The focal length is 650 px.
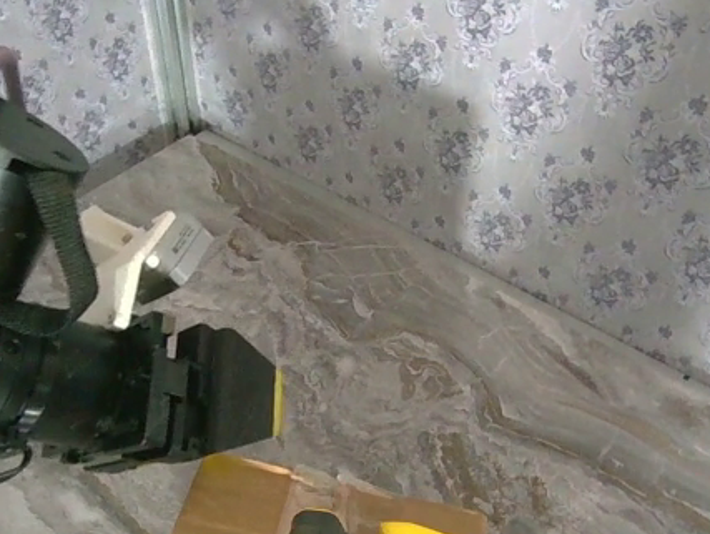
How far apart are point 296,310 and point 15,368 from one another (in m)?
0.363

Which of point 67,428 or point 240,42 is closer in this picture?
point 67,428

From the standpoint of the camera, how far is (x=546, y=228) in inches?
23.69

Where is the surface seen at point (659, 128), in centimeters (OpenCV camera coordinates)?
(22.3, -10.0, 49.9)

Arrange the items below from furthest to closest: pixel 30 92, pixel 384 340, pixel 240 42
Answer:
pixel 240 42
pixel 30 92
pixel 384 340

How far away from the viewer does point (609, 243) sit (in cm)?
57.0

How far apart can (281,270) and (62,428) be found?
1.248ft

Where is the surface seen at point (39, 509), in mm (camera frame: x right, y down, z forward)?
(-225, 173, 436)

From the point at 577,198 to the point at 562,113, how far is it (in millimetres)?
74

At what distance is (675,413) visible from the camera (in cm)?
53.6

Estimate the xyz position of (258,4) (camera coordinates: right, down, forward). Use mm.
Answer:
(-99, -267, 676)

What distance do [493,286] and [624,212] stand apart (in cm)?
13.7

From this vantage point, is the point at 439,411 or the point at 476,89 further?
the point at 476,89

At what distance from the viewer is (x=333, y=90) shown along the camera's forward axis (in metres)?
0.675

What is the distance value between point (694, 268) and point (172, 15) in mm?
596

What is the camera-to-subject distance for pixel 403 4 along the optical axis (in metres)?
0.576

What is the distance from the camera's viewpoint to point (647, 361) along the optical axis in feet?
1.886

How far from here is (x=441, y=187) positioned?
652mm

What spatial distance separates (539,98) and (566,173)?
0.067 meters

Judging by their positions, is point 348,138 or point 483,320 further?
point 348,138

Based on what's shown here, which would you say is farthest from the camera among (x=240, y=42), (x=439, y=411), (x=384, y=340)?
(x=240, y=42)

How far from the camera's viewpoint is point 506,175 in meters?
0.599

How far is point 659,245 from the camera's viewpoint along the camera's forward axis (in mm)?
544
